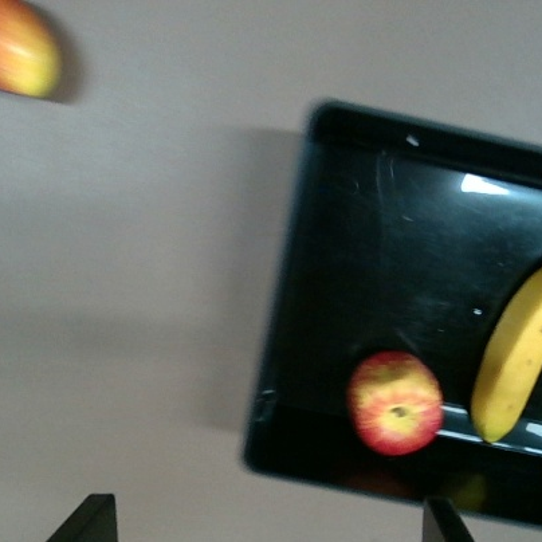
Suppose someone nudged the apple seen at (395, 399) closer to the gripper. In the camera's view, would it shift right or left?
A: right
B: left

B: left

Would you disagree or agree with calling it a mistake to say the apple is left of the gripper from the camera's view?
A: disagree
B: agree

B: agree

